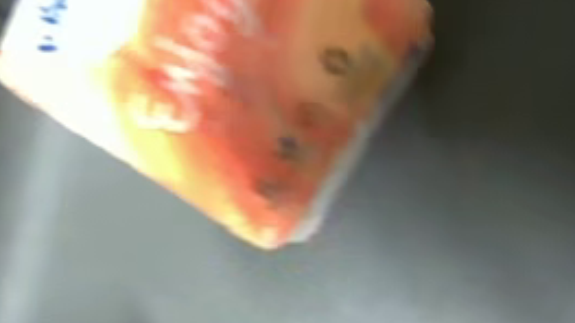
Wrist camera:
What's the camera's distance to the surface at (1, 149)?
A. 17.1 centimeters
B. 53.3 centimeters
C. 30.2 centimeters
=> A. 17.1 centimeters
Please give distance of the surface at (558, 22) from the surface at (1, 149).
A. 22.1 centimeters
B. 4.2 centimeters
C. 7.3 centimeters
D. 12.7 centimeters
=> D. 12.7 centimeters
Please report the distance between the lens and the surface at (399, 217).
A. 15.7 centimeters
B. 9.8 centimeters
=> A. 15.7 centimeters
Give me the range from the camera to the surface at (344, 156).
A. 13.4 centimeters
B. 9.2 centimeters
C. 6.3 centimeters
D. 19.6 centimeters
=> A. 13.4 centimeters
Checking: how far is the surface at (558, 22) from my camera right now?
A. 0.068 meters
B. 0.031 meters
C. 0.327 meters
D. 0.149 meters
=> D. 0.149 meters
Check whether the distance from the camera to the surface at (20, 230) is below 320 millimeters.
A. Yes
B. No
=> A. Yes
